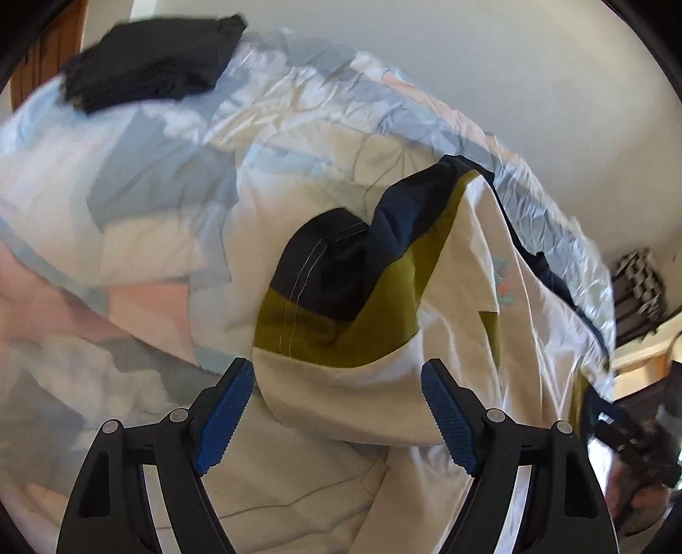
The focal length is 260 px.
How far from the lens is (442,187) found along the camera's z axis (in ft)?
0.740

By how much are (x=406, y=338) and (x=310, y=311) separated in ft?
0.198

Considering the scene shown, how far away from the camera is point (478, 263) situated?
195 mm

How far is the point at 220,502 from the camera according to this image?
103mm

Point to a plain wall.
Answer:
(512, 64)

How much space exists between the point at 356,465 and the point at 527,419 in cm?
20.4

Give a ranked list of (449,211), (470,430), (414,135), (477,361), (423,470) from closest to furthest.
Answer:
(470,430) → (423,470) → (477,361) → (449,211) → (414,135)

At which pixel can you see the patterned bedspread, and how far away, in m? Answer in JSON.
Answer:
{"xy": [171, 179], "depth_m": 0.170}

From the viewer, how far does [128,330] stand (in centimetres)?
11.9

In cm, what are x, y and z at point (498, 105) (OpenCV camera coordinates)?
(51.2, -58.5, 55.3)

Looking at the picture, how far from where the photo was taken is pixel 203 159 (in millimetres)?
191

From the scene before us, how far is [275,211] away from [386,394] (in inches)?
6.13

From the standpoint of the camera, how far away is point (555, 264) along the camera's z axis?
1.319 ft

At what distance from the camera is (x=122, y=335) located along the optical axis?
116 mm

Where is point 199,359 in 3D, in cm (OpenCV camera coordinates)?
(-8.0, 4.0, 13.5)

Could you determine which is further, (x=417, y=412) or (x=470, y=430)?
(x=417, y=412)

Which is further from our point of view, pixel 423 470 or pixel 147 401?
pixel 423 470

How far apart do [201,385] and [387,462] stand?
13.1 cm

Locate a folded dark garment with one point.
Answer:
[149,64]

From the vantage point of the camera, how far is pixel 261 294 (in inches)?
6.63
